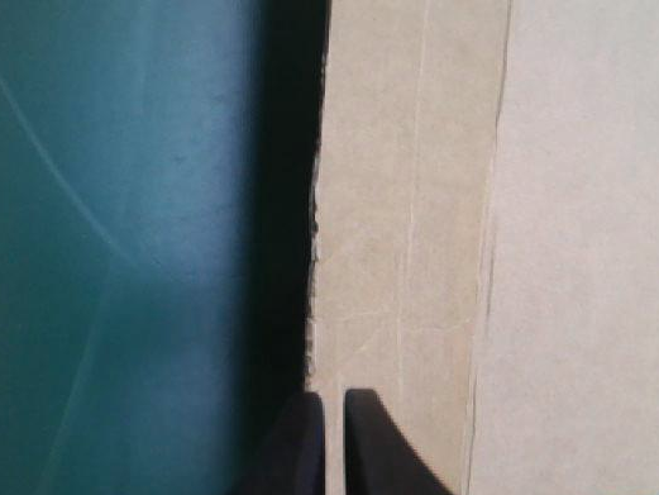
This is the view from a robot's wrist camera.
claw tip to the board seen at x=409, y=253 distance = 4.8 in
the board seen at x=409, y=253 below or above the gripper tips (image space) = above
